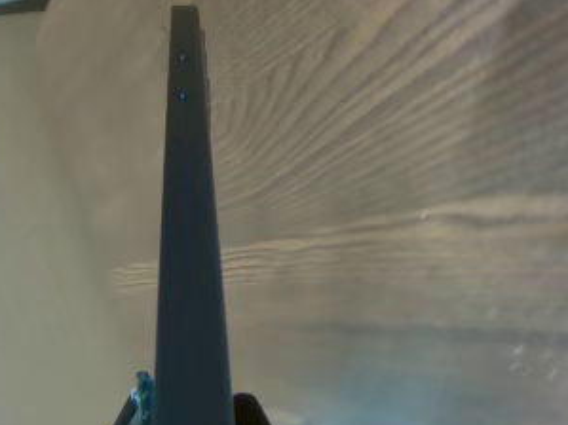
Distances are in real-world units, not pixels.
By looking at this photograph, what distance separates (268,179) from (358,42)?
15.1 centimetres

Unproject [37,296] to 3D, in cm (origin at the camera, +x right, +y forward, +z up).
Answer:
(-37.4, 89.8, -12.8)

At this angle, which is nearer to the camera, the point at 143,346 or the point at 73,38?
the point at 73,38

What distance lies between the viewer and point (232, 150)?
52.6cm

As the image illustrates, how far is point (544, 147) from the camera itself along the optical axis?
0.301m

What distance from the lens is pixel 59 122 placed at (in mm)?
915

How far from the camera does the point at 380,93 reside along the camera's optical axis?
1.217 feet

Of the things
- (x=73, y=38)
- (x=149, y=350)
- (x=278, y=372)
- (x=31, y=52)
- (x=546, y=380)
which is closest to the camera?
(x=546, y=380)

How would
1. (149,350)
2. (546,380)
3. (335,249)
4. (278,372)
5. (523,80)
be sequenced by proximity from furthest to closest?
(149,350) > (278,372) > (335,249) > (546,380) > (523,80)

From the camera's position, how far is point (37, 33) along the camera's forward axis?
2.892 ft

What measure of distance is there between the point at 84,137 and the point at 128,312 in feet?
0.862

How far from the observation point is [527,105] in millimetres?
301

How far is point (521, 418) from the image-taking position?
1.184 feet

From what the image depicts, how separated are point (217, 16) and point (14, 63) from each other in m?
0.589

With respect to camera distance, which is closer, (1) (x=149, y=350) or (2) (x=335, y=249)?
(2) (x=335, y=249)

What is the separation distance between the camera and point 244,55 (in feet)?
1.543

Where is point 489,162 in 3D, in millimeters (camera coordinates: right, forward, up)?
(103, 327, 26)

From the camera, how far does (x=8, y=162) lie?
0.907 metres

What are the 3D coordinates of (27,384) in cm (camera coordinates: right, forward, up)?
(-37.7, 87.1, -25.3)

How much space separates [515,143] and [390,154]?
8.3 centimetres

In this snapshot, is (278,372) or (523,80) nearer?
(523,80)

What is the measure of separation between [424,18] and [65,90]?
0.644 metres

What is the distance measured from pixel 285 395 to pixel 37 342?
19.14 inches
